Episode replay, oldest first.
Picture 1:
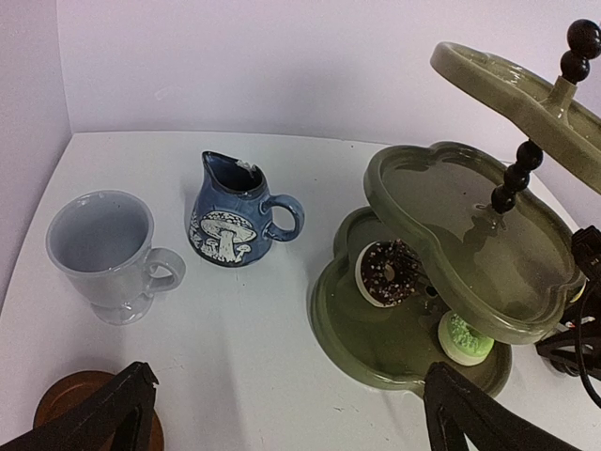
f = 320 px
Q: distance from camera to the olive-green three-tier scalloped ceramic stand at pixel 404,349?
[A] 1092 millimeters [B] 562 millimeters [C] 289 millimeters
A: C
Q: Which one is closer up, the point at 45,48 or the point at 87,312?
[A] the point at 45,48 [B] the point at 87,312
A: B
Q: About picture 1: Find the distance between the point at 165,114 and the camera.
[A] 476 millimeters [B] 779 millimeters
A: A
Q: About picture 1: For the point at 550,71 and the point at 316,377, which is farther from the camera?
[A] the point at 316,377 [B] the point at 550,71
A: B
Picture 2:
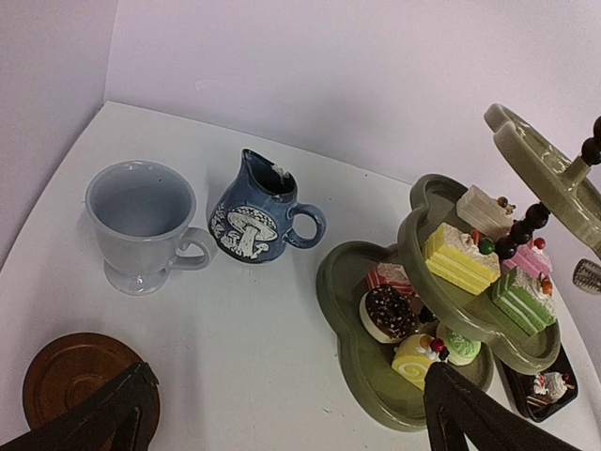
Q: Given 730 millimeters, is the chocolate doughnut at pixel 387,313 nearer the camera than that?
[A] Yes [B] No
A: A
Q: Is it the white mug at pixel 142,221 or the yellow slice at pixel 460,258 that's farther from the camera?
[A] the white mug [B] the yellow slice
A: A
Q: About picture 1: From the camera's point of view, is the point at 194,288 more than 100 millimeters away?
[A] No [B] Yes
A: B
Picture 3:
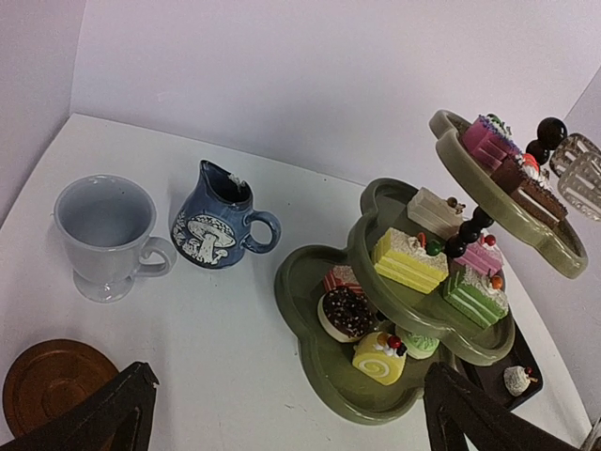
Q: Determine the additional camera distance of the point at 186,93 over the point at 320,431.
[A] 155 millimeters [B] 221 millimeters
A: B
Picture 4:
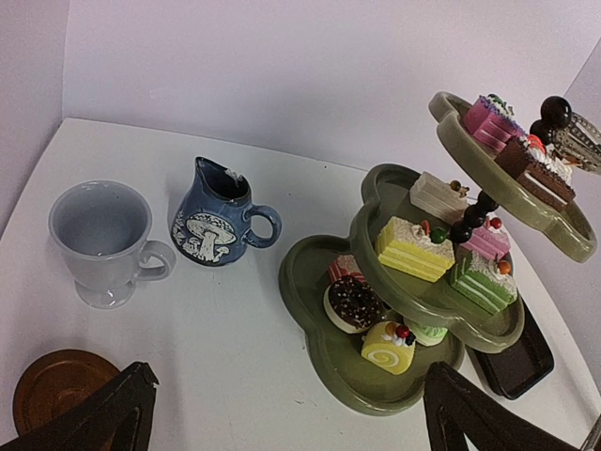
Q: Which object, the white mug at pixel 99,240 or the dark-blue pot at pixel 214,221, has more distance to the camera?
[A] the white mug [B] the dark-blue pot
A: B
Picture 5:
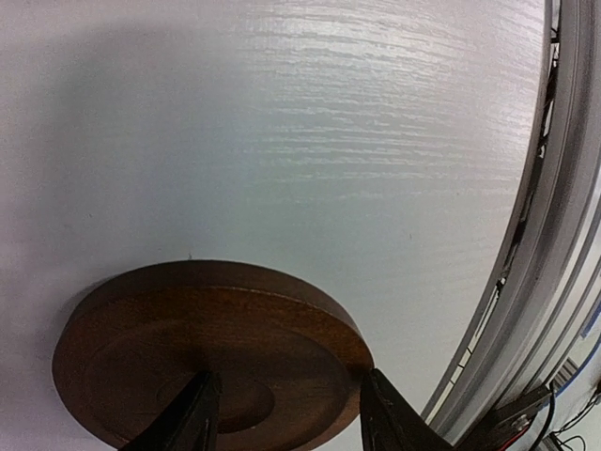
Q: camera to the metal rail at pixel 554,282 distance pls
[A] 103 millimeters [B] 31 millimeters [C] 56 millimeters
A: A
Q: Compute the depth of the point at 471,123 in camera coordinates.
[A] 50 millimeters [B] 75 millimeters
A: B
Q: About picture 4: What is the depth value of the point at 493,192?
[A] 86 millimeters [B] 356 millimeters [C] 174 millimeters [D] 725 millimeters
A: C
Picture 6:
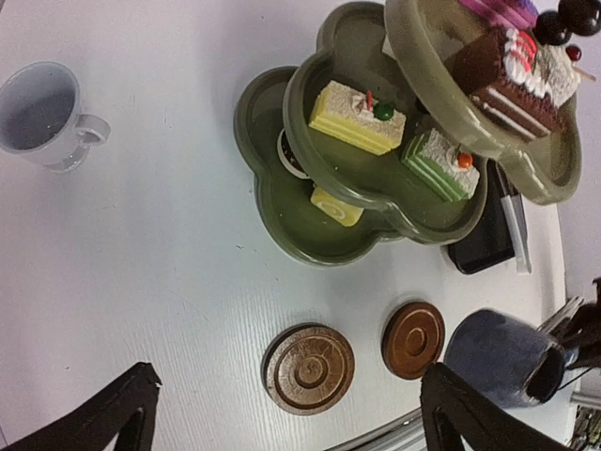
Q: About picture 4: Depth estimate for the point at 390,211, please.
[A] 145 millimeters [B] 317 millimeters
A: B
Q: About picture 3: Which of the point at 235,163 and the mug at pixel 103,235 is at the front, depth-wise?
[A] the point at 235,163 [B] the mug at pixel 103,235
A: B
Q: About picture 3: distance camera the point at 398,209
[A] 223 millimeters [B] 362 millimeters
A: B
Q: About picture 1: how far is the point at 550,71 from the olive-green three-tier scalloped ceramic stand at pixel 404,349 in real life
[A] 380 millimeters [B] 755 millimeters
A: B
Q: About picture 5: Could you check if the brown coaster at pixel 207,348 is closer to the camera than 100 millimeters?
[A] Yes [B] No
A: A
